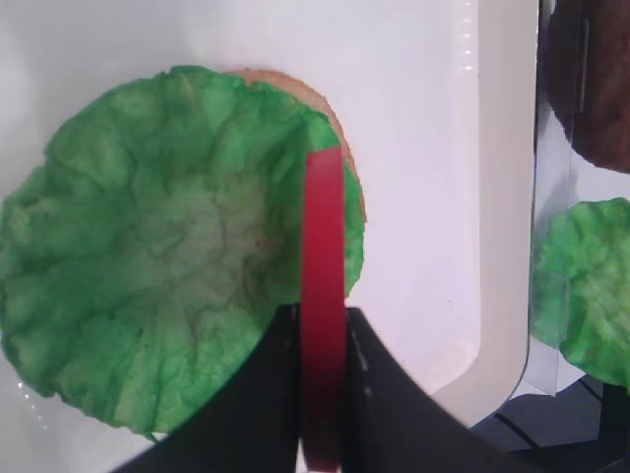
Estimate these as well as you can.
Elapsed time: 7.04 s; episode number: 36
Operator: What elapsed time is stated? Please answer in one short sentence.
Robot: The stated elapsed time is 7.04 s.
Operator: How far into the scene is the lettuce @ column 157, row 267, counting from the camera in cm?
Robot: 14.9
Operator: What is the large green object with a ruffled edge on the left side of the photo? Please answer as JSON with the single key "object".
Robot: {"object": "lettuce leaf"}
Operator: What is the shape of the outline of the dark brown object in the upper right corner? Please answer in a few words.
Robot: Rounded, with a curved edge
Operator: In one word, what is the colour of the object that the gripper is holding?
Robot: Red
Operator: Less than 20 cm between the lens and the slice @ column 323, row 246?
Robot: yes
